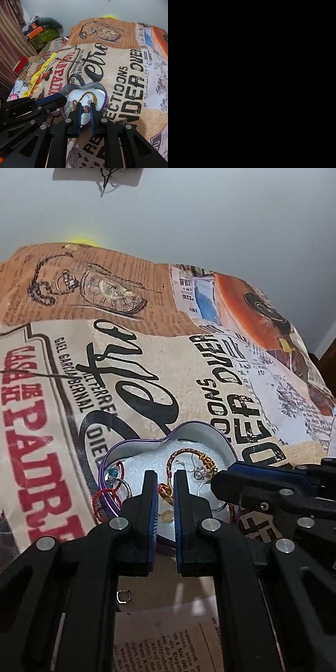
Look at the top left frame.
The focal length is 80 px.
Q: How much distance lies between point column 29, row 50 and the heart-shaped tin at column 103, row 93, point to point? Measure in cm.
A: 179.9
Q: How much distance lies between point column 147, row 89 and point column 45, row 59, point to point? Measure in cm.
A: 89.0
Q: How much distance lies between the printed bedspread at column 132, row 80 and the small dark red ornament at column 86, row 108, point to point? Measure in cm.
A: 12.2
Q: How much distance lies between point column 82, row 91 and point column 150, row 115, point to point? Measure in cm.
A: 14.6
